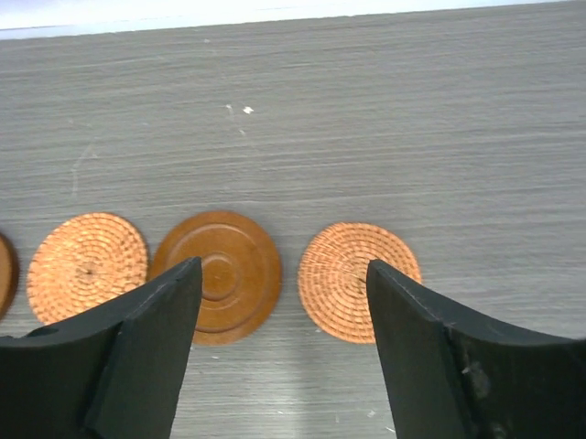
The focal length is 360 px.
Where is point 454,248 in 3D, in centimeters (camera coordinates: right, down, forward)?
(13.8, 2.0, 29.6)

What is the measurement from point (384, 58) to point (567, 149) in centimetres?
18.3

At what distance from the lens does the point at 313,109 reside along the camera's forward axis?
1.116ft

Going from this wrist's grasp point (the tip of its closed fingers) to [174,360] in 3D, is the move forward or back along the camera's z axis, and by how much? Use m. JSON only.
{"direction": "back", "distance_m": 0.036}

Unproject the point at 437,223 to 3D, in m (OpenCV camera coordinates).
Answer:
(0.126, 0.000, 0.303)

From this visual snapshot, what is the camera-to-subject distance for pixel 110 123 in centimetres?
35.1

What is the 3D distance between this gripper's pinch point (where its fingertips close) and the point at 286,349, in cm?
15.7

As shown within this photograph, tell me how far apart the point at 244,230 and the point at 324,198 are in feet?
0.25

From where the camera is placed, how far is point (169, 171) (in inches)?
13.08

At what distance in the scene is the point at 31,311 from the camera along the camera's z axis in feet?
1.00

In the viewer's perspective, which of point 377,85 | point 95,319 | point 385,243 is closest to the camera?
point 95,319

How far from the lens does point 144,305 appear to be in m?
0.09

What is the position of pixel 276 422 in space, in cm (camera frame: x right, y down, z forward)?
(-0.9, 15.0, 26.9)

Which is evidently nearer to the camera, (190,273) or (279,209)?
(190,273)

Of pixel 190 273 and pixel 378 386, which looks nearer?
pixel 190 273

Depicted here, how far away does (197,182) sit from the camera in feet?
1.07

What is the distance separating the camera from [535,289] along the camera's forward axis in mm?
283

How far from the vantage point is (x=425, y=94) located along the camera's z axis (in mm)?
337

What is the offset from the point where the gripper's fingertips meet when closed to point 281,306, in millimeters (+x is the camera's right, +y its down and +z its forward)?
(-3, 50, 143)

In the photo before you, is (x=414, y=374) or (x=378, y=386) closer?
(x=414, y=374)

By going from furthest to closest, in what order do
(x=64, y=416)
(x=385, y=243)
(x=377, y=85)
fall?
1. (x=377, y=85)
2. (x=385, y=243)
3. (x=64, y=416)

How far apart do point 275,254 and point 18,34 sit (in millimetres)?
379

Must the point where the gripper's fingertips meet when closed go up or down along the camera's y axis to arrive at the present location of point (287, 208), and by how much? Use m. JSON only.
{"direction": "up", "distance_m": 0.031}

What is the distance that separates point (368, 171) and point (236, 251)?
0.442 feet

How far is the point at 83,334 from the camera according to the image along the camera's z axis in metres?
0.07

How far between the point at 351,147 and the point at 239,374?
215 millimetres

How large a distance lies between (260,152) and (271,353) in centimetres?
17.5
